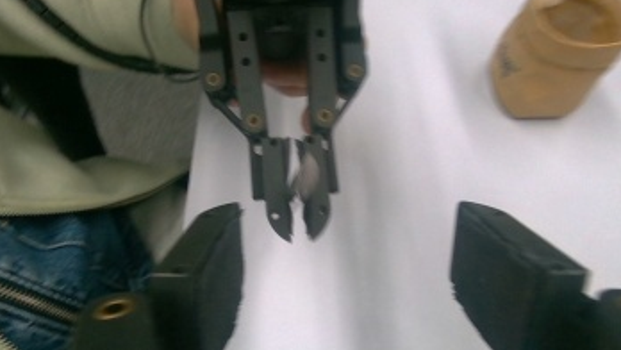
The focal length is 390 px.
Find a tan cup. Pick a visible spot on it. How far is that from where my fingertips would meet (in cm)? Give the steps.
Where the fingertips would meet: pixel (344, 227), depth ≈ 11.2 cm
Tan cup: pixel (564, 40), depth ≈ 25.2 cm
Ahead = object depth - fingertip depth = 25.2 - 11.2 = 14.0 cm
Right of the fingertips ≈ 15.6 cm
Down from the fingertips ≈ -11.4 cm
Total distance = √(ahead² + right² + down²) = √(14.0² + 15.6² + (-11.4)²) = 23.9 cm
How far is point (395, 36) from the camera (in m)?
0.365
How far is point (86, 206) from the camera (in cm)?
29.5
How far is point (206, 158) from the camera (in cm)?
30.2
